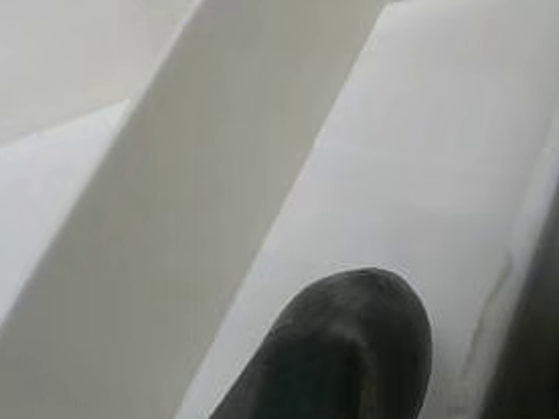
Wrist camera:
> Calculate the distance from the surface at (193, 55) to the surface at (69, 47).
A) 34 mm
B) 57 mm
B
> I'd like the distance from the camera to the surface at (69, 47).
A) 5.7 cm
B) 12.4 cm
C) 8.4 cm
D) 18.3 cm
D
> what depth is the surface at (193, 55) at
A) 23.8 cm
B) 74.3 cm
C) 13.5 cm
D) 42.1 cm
C
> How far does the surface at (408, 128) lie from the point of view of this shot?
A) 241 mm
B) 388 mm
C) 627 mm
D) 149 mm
D
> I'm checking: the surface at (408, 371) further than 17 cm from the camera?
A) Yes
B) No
B
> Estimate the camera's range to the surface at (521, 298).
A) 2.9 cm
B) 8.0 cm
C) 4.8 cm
B
